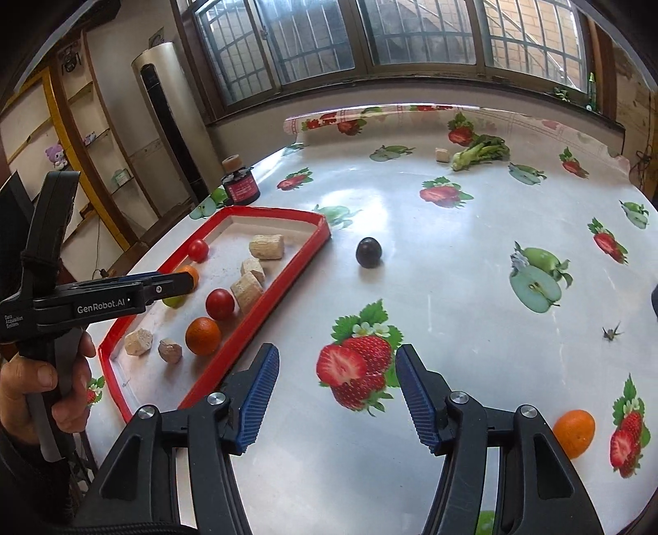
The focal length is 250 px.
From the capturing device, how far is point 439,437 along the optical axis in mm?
63

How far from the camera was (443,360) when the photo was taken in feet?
0.56

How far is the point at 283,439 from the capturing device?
15.6cm

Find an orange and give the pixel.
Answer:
(573, 433)

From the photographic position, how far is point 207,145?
161.0 cm

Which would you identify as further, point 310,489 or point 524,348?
point 524,348

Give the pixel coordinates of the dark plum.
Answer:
(369, 252)

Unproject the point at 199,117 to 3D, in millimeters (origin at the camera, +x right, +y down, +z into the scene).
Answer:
(-1062, -1287, 1444)

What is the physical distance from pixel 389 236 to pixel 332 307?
0.354 ft

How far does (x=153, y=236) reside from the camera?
1.26 m

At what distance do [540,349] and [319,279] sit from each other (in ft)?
0.71

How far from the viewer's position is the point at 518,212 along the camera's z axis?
0.26 metres

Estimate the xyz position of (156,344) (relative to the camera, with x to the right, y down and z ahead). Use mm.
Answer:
(-214, 73, 241)

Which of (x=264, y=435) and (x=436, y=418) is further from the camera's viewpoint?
(x=264, y=435)

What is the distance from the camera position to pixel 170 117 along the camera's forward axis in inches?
48.42

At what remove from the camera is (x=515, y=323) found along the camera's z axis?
17.2cm

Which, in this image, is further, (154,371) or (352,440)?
(154,371)

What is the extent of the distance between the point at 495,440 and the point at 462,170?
411 mm

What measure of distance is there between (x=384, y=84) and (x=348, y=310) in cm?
130.0
